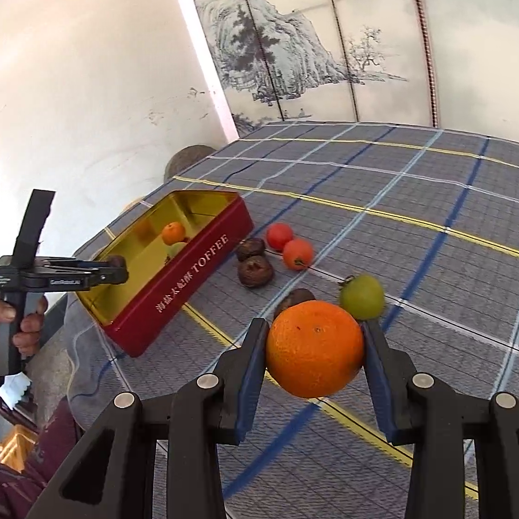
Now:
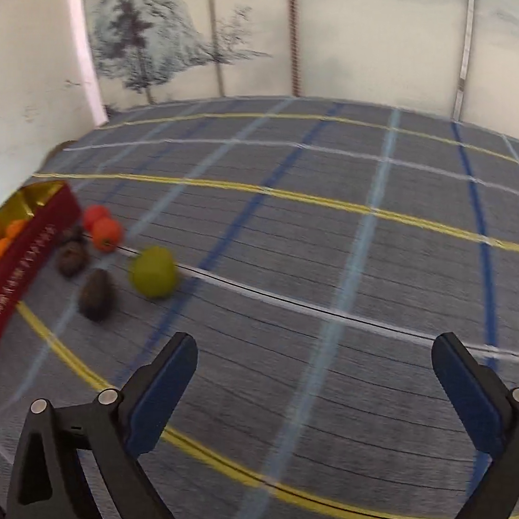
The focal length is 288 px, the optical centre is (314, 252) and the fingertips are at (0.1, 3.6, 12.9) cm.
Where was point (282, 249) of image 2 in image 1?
[466, 287]
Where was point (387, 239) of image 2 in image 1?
out of view
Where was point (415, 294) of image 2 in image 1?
out of view
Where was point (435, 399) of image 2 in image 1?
out of view
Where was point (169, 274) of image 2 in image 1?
[380, 302]
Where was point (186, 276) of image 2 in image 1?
[388, 303]
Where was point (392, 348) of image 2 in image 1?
out of view
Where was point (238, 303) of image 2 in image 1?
[436, 331]
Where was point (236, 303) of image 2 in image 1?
[434, 331]
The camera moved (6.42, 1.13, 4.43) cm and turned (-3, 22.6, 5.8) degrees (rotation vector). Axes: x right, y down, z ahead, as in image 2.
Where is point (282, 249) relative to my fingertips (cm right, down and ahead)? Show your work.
Match in image 1: (466, 287)
Lens distortion: too large to triangulate
Estimated depth ≈ 21.9 cm
Right of the camera = (x − centre x) × depth ÷ focal length = (282 − 314) × 21.9 ÷ 288 = -2.4 cm
Down from the camera = (y − centre y) × depth ÷ focal length = (249 − 252) × 21.9 ÷ 288 = -0.2 cm
Offset = (right, down, depth) − fingertips = (-2.4, -0.2, 21.9) − (0.1, 3.6, 12.9) = (-2.5, -3.8, 9.0) cm
Between the fingers? no
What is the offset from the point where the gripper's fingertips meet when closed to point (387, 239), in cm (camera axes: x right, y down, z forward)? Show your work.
Match in image 1: out of view, so can't triangulate
Estimated depth ≈ 22.4 cm
Right of the camera = (x − centre x) × depth ÷ focal length = (387 − 314) × 22.4 ÷ 288 = 5.7 cm
Down from the camera = (y − centre y) × depth ÷ focal length = (239 − 252) × 22.4 ÷ 288 = -1.0 cm
Offset = (right, down, depth) − fingertips = (5.7, -1.0, 22.4) − (0.1, 3.6, 12.9) = (5.6, -4.6, 9.5) cm
Between the fingers? no
